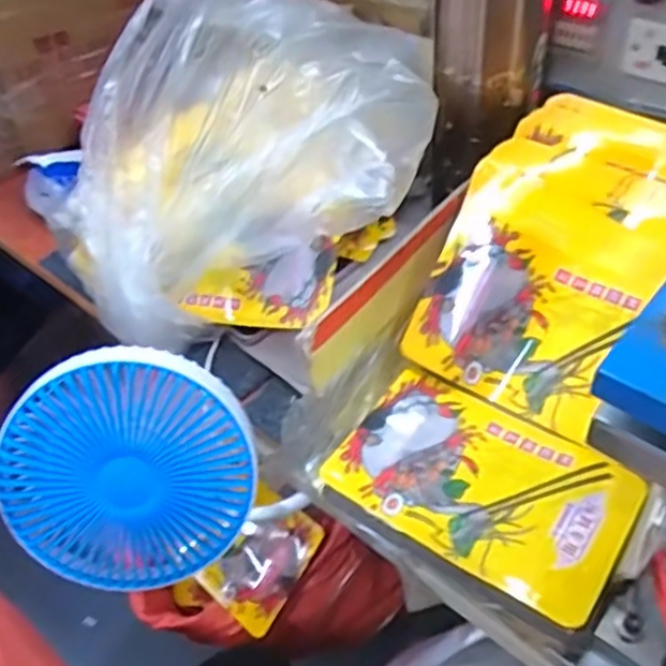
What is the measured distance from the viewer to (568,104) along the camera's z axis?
564 mm

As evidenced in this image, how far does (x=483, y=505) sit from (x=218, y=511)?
0.572ft

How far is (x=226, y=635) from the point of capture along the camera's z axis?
2.136 ft

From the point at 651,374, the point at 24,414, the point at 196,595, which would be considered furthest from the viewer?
the point at 196,595

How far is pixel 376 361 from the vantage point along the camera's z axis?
1.700 feet

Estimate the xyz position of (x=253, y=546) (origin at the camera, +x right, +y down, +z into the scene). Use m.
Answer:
(-0.076, 0.204, 0.653)

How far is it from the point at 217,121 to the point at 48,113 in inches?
15.30

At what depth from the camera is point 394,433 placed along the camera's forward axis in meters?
0.472

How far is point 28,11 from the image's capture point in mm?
743

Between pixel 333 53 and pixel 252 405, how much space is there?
274mm

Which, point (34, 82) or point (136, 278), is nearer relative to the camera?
point (136, 278)

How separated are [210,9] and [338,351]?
0.300m

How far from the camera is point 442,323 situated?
0.493 meters

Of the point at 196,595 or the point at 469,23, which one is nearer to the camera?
the point at 469,23

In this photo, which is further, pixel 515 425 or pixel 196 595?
pixel 196 595

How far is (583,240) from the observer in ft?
1.608

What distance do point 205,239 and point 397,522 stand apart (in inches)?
10.03

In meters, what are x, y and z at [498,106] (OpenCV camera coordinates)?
(0.139, -0.190, 0.576)

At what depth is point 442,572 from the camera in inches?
16.24

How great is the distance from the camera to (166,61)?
509 mm

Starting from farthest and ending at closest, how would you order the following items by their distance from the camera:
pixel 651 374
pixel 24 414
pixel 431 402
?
pixel 431 402 → pixel 24 414 → pixel 651 374

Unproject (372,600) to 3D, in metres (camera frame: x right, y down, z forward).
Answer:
(0.042, 0.284, 0.730)

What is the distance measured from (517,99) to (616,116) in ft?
0.258
